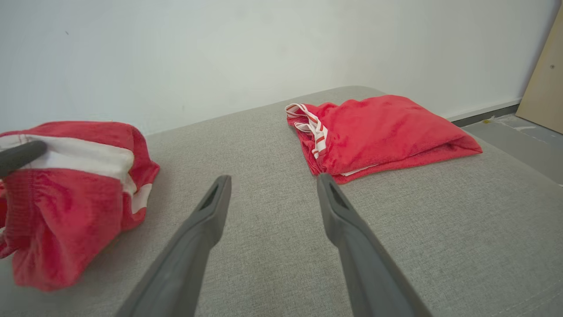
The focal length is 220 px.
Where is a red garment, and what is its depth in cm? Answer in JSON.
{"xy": [73, 201], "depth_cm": 17.0}
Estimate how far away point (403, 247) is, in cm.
18.5
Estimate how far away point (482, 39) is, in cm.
66.2
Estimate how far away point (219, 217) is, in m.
0.089
